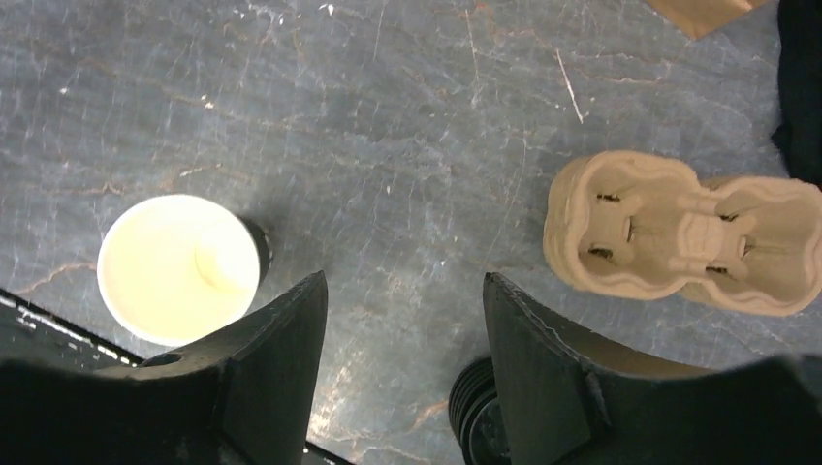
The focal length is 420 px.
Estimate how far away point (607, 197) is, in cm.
34.3
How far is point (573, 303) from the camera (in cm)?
38.7
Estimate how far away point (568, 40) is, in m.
0.38
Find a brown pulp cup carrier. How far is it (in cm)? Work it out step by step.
Position in the image: (654, 234)
Edge pixels: (678, 291), (694, 171)
Size in pixels = sqrt((694 - 678)^2 + (291 - 171)^2) = 121 px
True size ≈ 9.0 cm
Distance from the camera = focal length * true size / size in pixels = 420 * 9.0 / 121 = 31.2 cm
